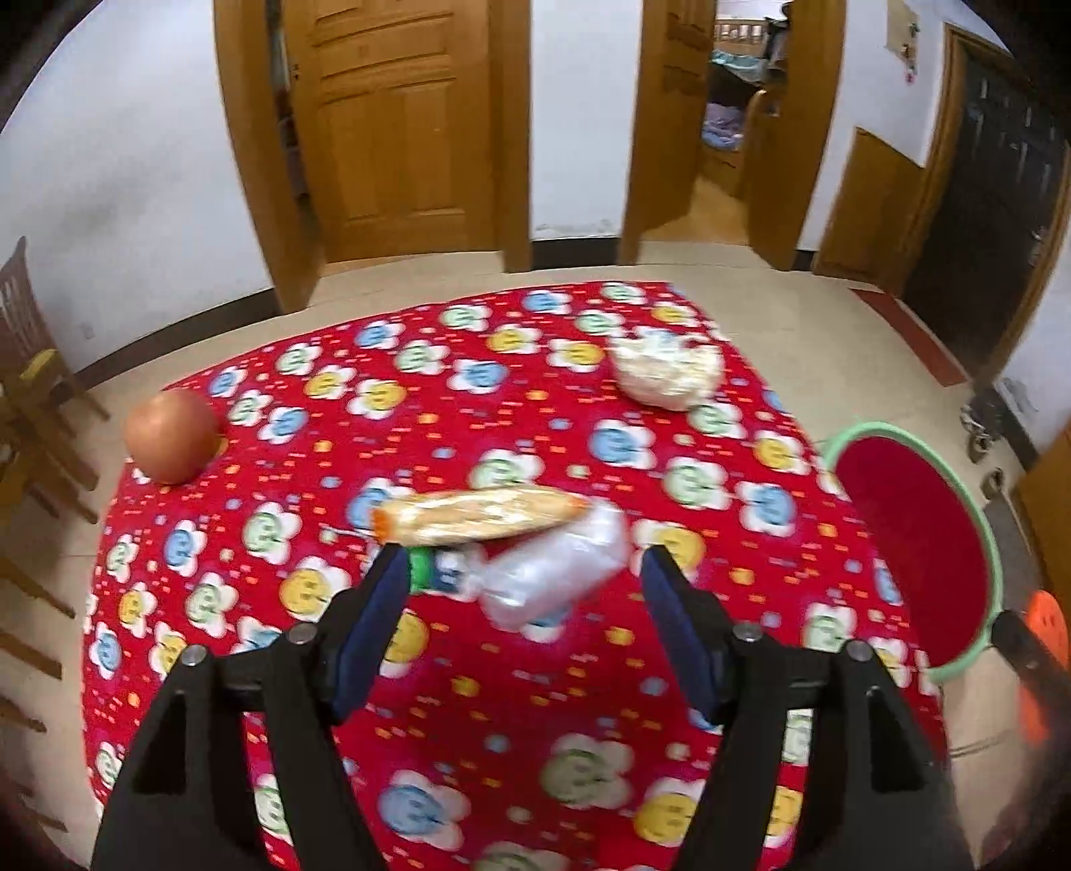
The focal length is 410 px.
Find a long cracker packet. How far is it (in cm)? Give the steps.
Pixel: (452, 515)
Opposite edges: (373, 525), (587, 504)
Size in the image = sqrt((587 - 373)^2 + (525 - 504)^2) = 215 px
Physical size ≈ 9.5 cm
Depth = focal length * physical size / size in the image = 410 * 9.5 / 215 = 18.1 cm
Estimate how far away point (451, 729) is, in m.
0.145
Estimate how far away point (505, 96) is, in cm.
93.4
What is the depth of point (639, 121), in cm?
104.8
